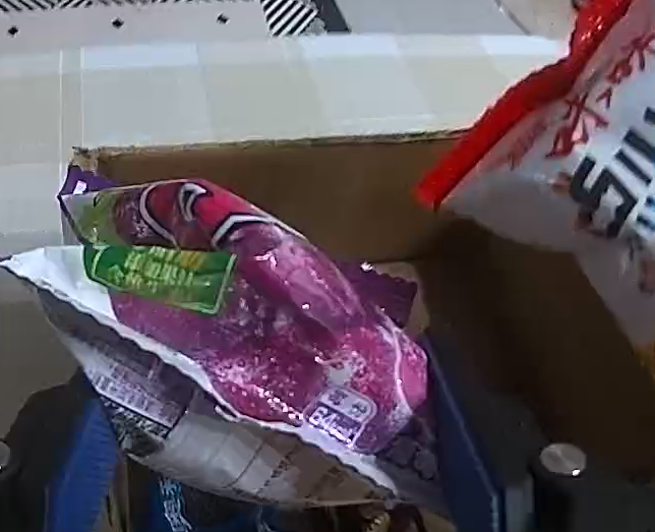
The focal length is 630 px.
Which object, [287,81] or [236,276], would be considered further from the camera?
[287,81]

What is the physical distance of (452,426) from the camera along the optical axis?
0.317 feet

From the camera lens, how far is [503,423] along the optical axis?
0.304 feet

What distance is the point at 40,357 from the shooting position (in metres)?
0.32

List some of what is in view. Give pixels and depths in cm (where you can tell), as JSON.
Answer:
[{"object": "blue packet", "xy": [215, 519]}, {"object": "purple snack bag", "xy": [255, 341], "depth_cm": 10.2}, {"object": "open cardboard box", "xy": [540, 341]}]

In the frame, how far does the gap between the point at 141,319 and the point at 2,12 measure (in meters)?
1.37

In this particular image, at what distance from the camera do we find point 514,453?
0.282 ft

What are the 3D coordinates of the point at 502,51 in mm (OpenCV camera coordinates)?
(162, -190, 528)

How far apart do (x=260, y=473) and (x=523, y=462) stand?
0.04m

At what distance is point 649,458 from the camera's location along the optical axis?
0.24 meters

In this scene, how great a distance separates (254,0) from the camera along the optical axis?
4.338 feet

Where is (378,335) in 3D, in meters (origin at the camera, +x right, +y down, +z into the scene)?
(0.009, 0.012, 0.104)

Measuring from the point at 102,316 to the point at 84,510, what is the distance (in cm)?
3.2

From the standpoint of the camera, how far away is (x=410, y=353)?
0.347 feet

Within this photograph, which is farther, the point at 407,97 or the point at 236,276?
the point at 407,97

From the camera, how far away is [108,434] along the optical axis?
95mm

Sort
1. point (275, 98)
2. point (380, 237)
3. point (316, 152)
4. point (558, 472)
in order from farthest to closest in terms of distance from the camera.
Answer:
1. point (275, 98)
2. point (380, 237)
3. point (316, 152)
4. point (558, 472)

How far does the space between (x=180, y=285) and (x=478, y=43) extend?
0.49m
